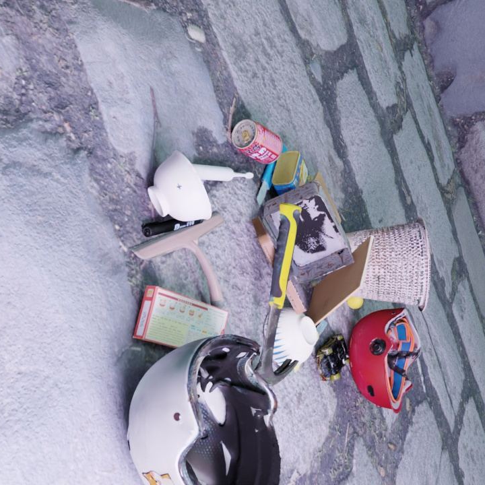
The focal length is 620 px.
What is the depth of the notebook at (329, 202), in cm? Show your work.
Opposite edges: (315, 173), (339, 227)
True size across the view ≈ 13.4 cm
Size in the image = √((339 − 315)² + (227 − 173)²) = 59 px
Distance = focal length × true size ÷ size in the image = 620 × 13.4 ÷ 59 = 140.8 cm
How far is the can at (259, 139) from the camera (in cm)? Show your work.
Opposite edges: (233, 127), (278, 157)
True size across the view ≈ 10.7 cm
Size in the image = √((278 − 233)² + (157 − 127)²) = 54 px
Distance = focal length × true size ÷ size in the image = 620 × 10.7 ÷ 54 = 122.9 cm
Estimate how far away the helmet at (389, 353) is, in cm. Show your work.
Opposite edges: (395, 308), (395, 412)
True size across the view ≈ 24.5 cm
Size in the image = 412 − 308 = 104 px
Distance = focal length × true size ÷ size in the image = 620 × 24.5 ÷ 104 = 146.1 cm
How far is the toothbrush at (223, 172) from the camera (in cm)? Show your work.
Opposite edges: (194, 169), (253, 175)
True size across the view ≈ 10.8 cm
Size in the image = √((253 − 194)² + (175 − 169)²) = 59 px
Distance = focal length × true size ÷ size in the image = 620 × 10.8 ÷ 59 = 113.5 cm
